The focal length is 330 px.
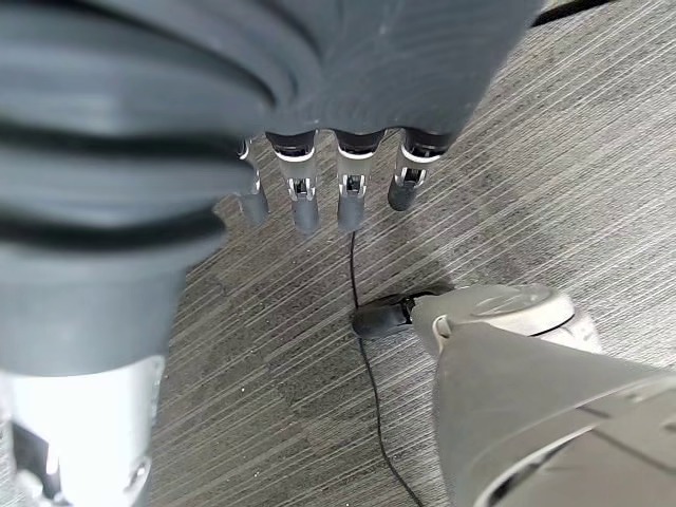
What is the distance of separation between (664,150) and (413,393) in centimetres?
52.8

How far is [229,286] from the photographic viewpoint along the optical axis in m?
0.643

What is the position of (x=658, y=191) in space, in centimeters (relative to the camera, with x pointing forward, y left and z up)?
(47.9, -49.5, 11.9)

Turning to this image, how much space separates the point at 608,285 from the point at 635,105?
0.878 feet

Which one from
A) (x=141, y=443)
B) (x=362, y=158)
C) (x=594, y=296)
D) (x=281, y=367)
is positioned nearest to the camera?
(x=141, y=443)

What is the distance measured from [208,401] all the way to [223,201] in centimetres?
40.0

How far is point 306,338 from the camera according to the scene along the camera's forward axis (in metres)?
0.619

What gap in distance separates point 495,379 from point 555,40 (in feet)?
1.885

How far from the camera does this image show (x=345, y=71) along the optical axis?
0.068 meters

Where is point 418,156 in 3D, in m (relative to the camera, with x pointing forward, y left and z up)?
(0.148, -0.044, 0.052)

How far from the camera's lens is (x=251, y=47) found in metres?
0.054

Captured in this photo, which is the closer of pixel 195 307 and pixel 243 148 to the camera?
pixel 243 148

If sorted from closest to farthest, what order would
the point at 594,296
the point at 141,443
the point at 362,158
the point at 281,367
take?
the point at 141,443, the point at 362,158, the point at 594,296, the point at 281,367

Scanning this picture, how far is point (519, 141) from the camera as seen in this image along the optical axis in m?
0.515

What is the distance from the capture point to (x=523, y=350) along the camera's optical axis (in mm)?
204

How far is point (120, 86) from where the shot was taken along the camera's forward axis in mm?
46

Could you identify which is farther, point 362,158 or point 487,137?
point 487,137

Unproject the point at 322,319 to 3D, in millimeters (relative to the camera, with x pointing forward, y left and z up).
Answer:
(610, -4, -87)

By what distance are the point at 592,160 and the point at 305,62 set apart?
610 mm

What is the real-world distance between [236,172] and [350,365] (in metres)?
0.573

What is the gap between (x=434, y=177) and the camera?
548 millimetres

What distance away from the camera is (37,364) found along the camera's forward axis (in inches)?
2.15
